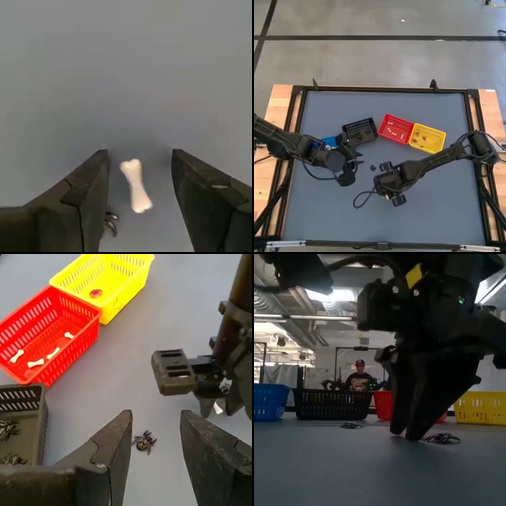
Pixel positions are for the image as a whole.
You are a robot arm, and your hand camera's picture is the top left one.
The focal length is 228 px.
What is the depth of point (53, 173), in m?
0.107
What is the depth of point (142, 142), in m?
0.108
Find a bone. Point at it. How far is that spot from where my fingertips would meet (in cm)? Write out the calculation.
Where the fingertips would meet: pixel (138, 164), depth: about 10.9 cm
Bone: pixel (136, 185), depth: about 10.8 cm
Ahead = object depth - fingertip depth = 10.8 - 10.9 = -0.1 cm
Right of the fingertips: about -0.1 cm
Down from the fingertips: about 1.0 cm
Distance = sqrt(ahead^2 + right^2 + down^2) = sqrt((-0.1)^2 + (-0.1)^2 + 1.0^2) = 1.0 cm
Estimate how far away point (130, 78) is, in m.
0.106
